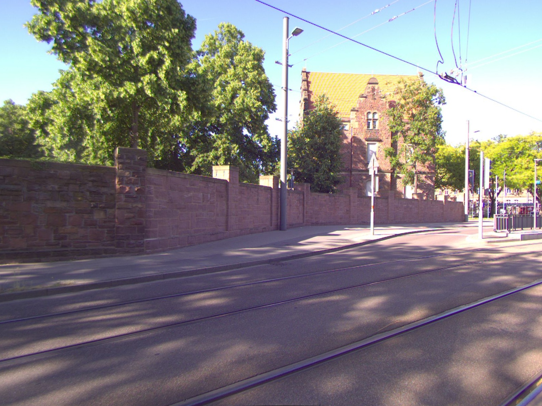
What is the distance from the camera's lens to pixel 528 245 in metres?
13.1

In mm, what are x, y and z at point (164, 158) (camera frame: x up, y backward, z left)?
(4591, -36279, 11362)

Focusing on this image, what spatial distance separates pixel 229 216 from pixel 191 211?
7.16ft

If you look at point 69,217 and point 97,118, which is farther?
point 97,118

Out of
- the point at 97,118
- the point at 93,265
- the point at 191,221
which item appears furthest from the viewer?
the point at 97,118

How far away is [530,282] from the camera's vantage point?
22.1 ft

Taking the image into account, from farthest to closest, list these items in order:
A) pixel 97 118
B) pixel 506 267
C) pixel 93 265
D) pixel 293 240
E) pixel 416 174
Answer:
pixel 416 174, pixel 97 118, pixel 293 240, pixel 506 267, pixel 93 265

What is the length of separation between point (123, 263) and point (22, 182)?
3005mm

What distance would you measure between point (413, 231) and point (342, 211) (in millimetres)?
5686

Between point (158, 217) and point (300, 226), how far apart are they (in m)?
9.89

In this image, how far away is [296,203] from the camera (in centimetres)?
2026

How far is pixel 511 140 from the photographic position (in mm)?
47104

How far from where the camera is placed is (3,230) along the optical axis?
7.85 meters

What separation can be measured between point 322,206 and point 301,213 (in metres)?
2.13

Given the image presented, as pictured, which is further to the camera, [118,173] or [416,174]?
[416,174]

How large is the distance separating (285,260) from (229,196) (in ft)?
15.6

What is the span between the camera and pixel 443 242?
13.7 m

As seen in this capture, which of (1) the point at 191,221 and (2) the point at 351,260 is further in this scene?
(1) the point at 191,221

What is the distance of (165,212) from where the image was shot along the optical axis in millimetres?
10030

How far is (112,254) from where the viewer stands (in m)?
8.85

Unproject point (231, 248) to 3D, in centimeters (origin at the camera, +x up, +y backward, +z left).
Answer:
(-132, -1007, 119)

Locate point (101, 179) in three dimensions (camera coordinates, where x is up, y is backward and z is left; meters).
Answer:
(0.59, -8.84, 4.37)

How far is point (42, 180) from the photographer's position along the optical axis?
820cm
